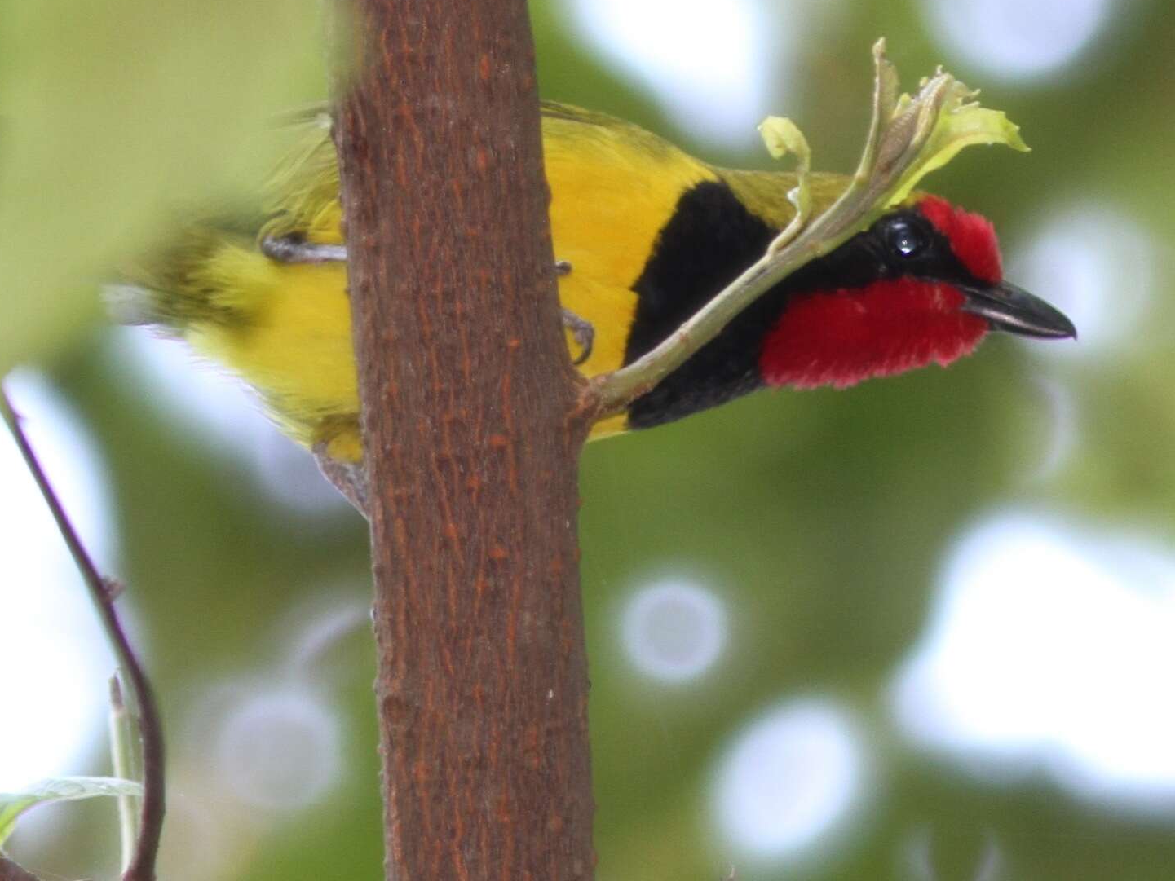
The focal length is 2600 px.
Has the curved stem seen at <121, 651> got more than 20 inches of space between it and the camera? Write 1 for yes and 0 for no. 0
What depth does the camera see the point at <390, 366> at? Roughly is fine. 18 inches
Quick one: the point at <539, 572> nearer the lens than the point at <125, 1>? Write 1 for yes and 0 for no. 0
Tell me the distance between the curved stem seen at <121, 651> and the point at <539, 572>. Roughly is fine. 6 inches
how far away is the point at <375, 218> from the camera in this shot
Roughly is fine. 18 inches
